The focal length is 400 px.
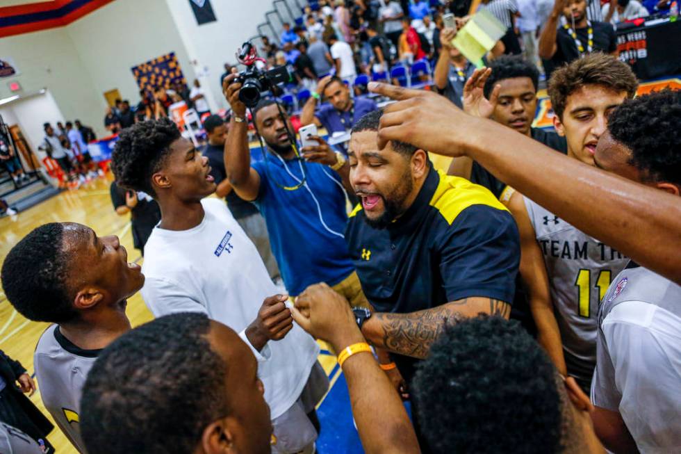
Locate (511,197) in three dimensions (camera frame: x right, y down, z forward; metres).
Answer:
(0.85, -0.14, 1.97)

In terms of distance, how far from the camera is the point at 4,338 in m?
5.55

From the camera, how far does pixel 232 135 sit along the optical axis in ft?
8.46

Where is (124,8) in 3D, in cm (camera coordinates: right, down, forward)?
(-875, -885, 1616)

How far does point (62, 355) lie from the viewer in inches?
58.0

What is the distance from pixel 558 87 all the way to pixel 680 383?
1.61 metres

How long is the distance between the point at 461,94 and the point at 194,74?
577 inches

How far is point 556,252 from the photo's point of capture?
1841 millimetres

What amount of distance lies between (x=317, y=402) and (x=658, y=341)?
185 cm

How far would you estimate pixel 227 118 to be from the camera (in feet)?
20.0

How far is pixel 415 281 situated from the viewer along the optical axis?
1646mm

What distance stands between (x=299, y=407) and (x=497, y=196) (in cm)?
168

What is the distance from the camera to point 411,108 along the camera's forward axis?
112 centimetres

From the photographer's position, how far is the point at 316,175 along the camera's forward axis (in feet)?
9.93

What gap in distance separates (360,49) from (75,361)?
12.6 metres

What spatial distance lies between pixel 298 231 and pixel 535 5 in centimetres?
795

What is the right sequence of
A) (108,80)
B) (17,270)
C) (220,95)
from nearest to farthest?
(17,270)
(220,95)
(108,80)

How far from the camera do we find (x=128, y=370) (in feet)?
2.75

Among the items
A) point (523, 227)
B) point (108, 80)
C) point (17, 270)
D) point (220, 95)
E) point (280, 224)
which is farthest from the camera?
point (108, 80)

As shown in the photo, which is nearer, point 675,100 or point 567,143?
point 675,100

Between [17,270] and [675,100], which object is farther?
[17,270]

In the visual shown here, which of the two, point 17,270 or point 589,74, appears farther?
point 589,74

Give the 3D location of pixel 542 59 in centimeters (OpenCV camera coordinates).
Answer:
(230, -191, 454)
